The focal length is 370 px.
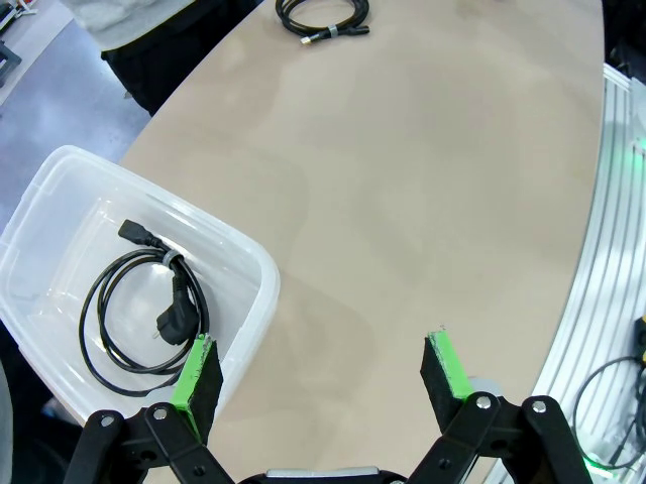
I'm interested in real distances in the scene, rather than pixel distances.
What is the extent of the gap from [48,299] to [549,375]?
0.61 metres

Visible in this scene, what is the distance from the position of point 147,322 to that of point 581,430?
512 mm

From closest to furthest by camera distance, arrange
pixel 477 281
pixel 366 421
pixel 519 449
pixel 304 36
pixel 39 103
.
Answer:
1. pixel 519 449
2. pixel 366 421
3. pixel 477 281
4. pixel 304 36
5. pixel 39 103

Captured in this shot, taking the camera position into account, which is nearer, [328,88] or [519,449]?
[519,449]

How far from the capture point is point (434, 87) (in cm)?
44.9

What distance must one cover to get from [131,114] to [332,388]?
1.87m

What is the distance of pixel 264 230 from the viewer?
0.41 metres

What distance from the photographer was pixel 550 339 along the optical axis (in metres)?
0.34

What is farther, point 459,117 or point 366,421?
point 459,117

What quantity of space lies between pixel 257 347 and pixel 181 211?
0.522ft

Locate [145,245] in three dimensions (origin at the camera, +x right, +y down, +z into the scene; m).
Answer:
(-0.204, -0.003, 0.389)

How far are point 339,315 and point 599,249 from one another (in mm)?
332

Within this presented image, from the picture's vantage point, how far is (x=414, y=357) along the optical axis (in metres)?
0.35

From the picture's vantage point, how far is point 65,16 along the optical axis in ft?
7.22

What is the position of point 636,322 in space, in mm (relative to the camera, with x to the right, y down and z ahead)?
(390, 92, 327)

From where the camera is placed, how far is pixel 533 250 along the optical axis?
371 mm

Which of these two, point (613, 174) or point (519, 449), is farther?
point (613, 174)

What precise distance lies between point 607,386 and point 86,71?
2.78 m

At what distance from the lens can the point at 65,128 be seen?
1.71m

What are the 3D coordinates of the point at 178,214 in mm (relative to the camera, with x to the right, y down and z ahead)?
(-126, -30, 301)

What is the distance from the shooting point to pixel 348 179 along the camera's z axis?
416mm

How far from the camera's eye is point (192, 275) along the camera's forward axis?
36.1cm

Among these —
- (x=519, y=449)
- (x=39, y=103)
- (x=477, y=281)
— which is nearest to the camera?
(x=519, y=449)
